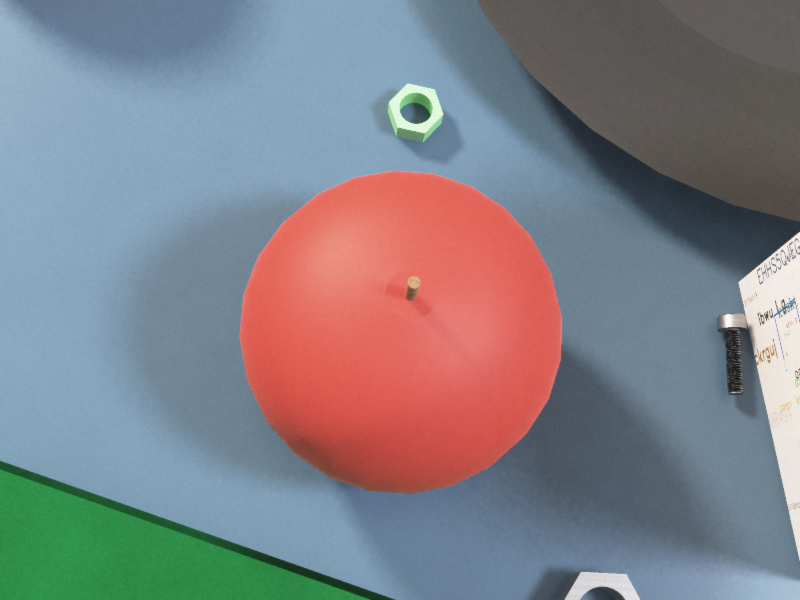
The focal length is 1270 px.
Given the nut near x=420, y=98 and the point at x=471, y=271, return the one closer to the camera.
the point at x=471, y=271
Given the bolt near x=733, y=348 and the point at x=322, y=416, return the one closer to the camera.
the point at x=322, y=416
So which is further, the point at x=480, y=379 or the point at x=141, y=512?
the point at x=141, y=512
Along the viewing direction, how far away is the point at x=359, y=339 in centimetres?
approx. 26.0 cm
